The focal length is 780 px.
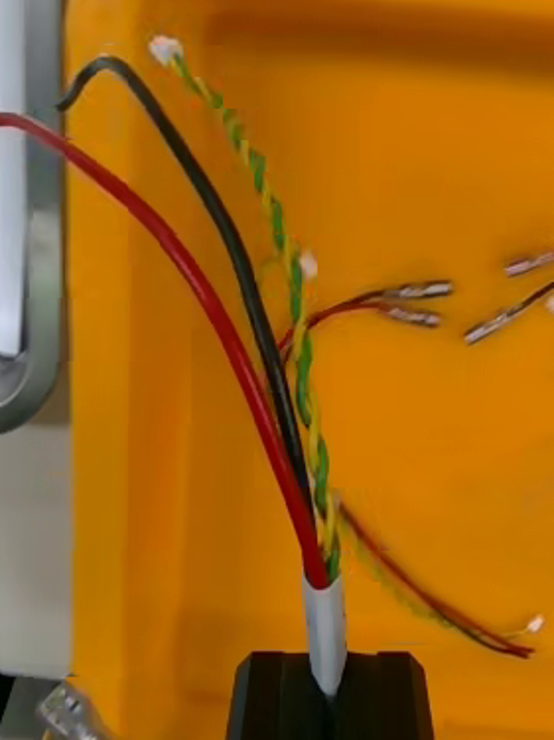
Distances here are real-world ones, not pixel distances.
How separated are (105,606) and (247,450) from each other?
7.5 cm

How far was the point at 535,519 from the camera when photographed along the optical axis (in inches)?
11.39

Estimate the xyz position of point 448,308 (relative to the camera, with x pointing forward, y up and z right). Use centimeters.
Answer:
(26.2, 2.1, 5.9)

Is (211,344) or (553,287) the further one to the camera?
(211,344)

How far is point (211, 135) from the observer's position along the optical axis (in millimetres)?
249

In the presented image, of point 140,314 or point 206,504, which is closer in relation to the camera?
point 140,314

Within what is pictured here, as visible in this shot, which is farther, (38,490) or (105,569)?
(38,490)

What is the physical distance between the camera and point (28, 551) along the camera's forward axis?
32.5 centimetres

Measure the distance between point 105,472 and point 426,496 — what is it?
12.3 centimetres

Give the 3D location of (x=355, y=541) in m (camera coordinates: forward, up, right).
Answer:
(0.301, -0.064, 0.030)

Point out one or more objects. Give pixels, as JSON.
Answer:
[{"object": "held cable", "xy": [324, 616]}]

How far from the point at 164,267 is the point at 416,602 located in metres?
0.166

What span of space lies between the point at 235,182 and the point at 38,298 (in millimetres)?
73

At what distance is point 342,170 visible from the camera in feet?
0.816

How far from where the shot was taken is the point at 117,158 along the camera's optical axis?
192 mm

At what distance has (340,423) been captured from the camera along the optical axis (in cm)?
28.3

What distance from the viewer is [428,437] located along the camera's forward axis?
0.923 feet

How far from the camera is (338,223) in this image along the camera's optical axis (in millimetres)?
256
